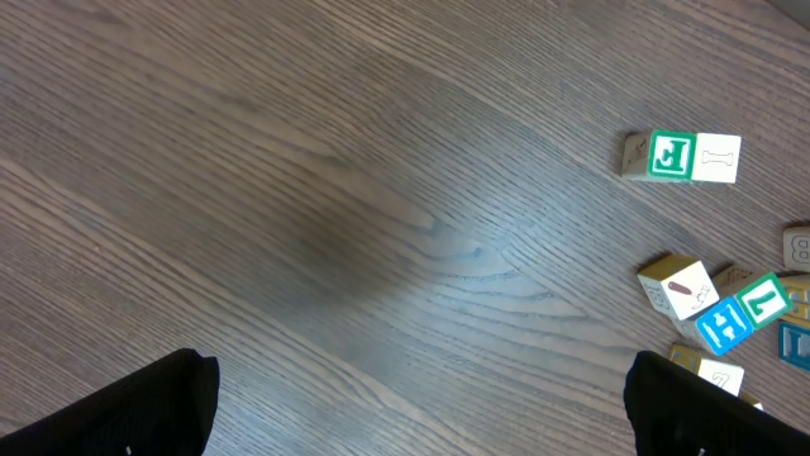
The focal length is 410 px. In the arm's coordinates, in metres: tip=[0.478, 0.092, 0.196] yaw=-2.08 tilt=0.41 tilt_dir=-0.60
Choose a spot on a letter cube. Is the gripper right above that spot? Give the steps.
Letter cube: at (676, 283)
Going straight down, the gripper lands at: (394, 263)
Error right in the picture ≈ 0.187 m
Error up in the picture ≈ -0.008 m
Picture right, in the arm's axes = (cos(yaw), sin(yaw)) = (cos(-2.08), sin(-2.08)) = (-0.487, -0.873)
Picture up, in the arm's axes = (-sin(yaw), cos(yaw)) = (0.873, -0.487)
Move = error right × picture right + error up × picture up = 0.187 × (-0.487, -0.873) + (-0.008) × (0.873, -0.487) = (-0.098, -0.159) m
Goal = tip + move = (0.478, 0.092) + (-0.098, -0.159) = (0.380, -0.067) m
Length of the move = √((-0.098)² + (-0.159)²) = 0.187 m
Lined up (within 0.02 m)? 0.187 ≥ 0.02, so no
